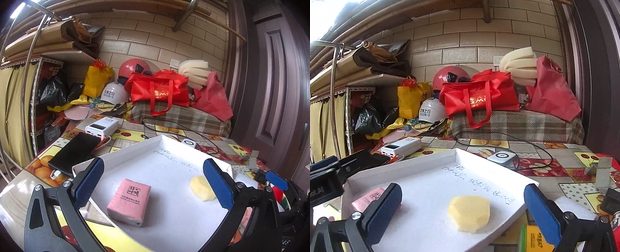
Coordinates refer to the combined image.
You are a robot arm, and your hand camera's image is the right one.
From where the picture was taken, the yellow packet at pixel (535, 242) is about 5in away.
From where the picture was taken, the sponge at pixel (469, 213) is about 7in away.
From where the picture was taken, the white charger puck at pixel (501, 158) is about 16in away.
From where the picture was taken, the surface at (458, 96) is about 29in away.
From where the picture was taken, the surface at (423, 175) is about 13in away.
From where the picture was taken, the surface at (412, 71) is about 43in away.
